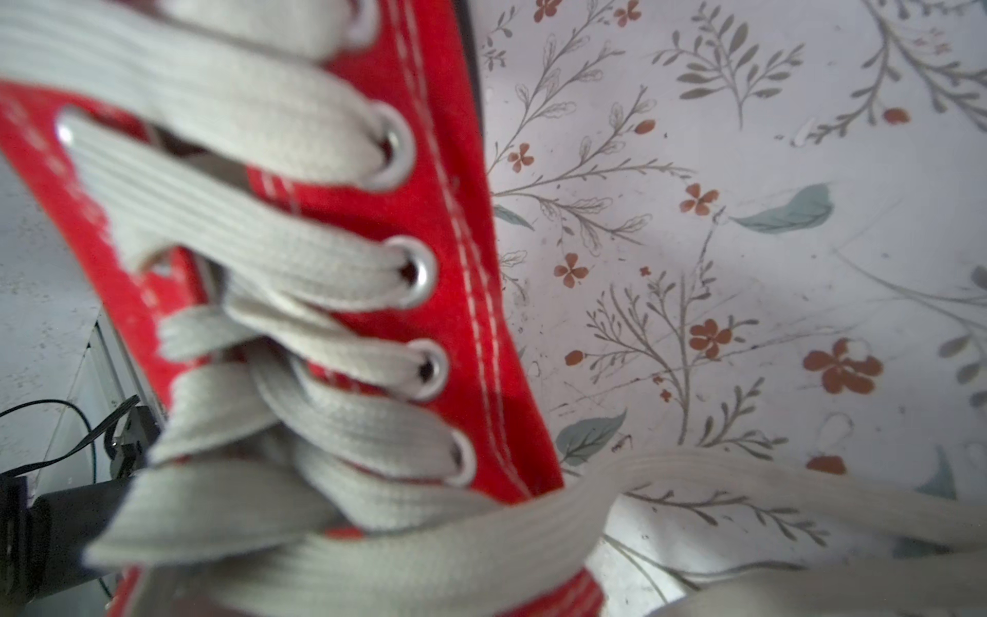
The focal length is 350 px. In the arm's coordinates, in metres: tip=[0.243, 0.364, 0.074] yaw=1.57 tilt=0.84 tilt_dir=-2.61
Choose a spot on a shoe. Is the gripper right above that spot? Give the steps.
Shoe: pixel (262, 191)
Where the gripper would land: (559, 462)
Gap right in the image ≈ 0.003 m
Gap up in the image ≈ 0.053 m
Image right, in the arm's axes = (cos(yaw), sin(yaw)) = (cos(1.57), sin(1.57)) = (0.001, 1.000)
Image up, in the arm's axes = (-sin(yaw), cos(yaw)) = (-1.000, 0.001)
Move = gap right · image right + gap up · image up = 0.003 · (0.001, 1.000) + 0.053 · (-1.000, 0.001) = (-0.053, 0.003) m
Target = tip + move = (0.243, 0.364) + (-0.053, 0.003) = (0.190, 0.367) m
Distance to move = √((-0.053)² + 0.003²) = 0.053 m
Lined up (within 0.02 m)? 0.053 ≥ 0.02, so no
